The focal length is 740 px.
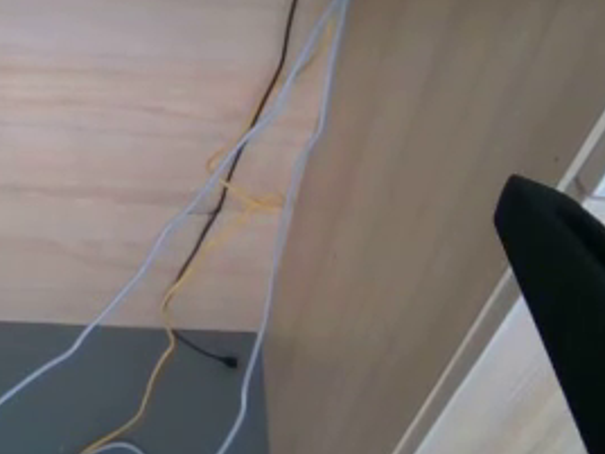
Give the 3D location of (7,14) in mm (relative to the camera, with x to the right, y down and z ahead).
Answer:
(-341, -248, 842)

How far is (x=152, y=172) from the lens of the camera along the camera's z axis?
1034 mm

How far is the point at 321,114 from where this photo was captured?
0.943 metres

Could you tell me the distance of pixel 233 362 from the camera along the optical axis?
126.5 centimetres

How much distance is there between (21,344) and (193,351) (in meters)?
0.288

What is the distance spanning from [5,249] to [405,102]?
2.327 ft

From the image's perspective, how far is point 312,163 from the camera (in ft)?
3.266

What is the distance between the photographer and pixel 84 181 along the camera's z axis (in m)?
1.033

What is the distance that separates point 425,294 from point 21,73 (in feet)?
1.892

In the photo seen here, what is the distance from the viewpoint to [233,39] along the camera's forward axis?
899 millimetres

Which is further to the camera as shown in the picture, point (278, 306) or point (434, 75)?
point (278, 306)

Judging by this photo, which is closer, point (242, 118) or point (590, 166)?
point (590, 166)

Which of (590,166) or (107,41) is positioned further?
(107,41)

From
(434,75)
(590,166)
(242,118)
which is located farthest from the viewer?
(242,118)

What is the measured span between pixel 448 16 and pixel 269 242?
1.941ft

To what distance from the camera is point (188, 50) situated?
902 millimetres

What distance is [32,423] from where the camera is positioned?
3.714 ft

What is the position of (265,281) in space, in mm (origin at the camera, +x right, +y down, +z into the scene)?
(-60, 87, 1209)

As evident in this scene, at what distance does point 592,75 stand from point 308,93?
0.554m

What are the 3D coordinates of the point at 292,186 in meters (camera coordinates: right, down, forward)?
(-0.015, -0.055, 1.064)

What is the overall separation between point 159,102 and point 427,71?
1.378 feet

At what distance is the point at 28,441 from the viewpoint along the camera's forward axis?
1.113 meters

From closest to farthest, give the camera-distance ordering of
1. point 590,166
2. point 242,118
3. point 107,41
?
point 590,166, point 107,41, point 242,118
